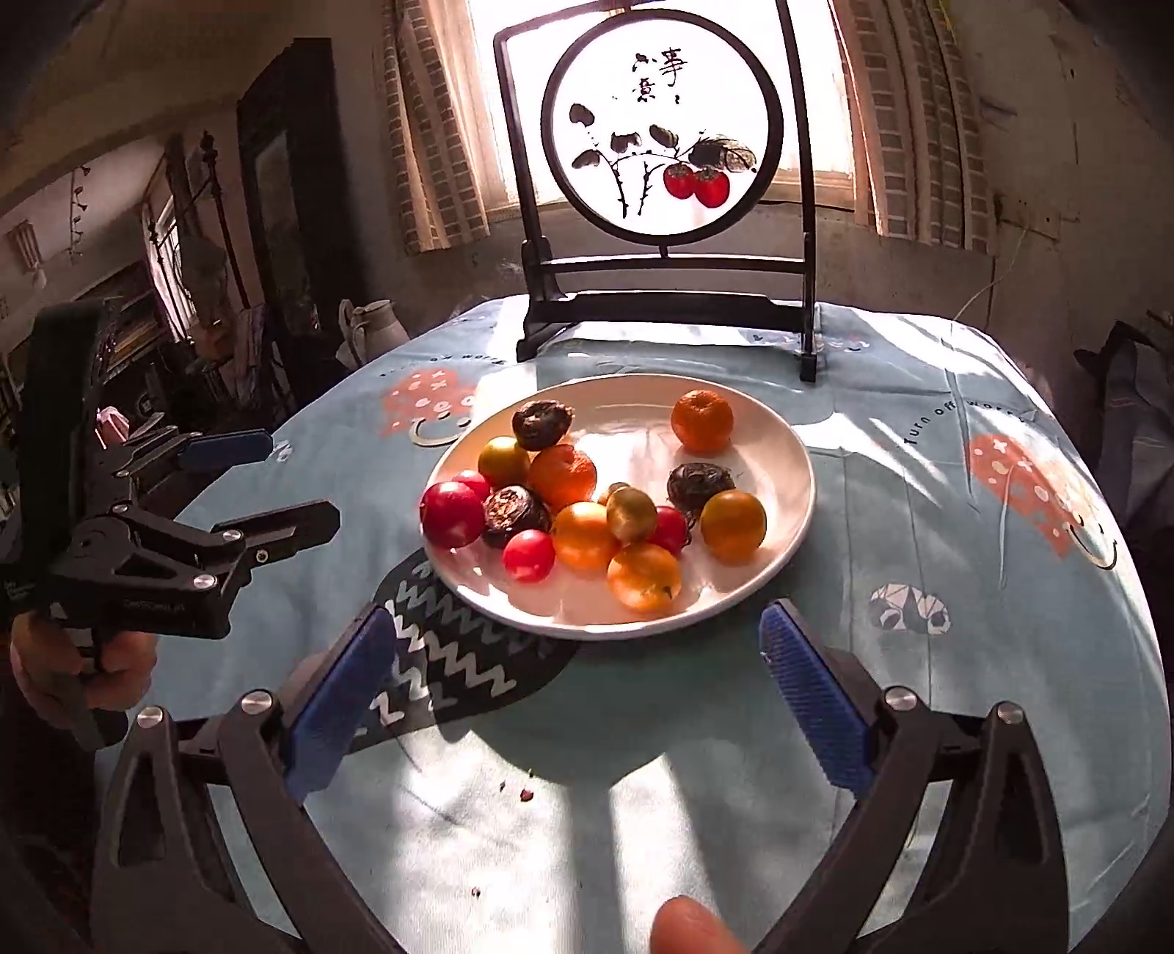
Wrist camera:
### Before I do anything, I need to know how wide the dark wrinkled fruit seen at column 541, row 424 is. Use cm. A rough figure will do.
4 centimeters

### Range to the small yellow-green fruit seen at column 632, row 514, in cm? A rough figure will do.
22 centimeters

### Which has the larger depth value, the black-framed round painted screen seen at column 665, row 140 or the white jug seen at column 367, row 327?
the white jug

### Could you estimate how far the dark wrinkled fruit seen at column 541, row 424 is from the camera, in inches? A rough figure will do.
12 inches

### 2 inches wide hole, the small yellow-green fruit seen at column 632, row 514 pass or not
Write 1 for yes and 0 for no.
1

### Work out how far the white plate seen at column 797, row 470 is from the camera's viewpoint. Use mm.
269 millimeters

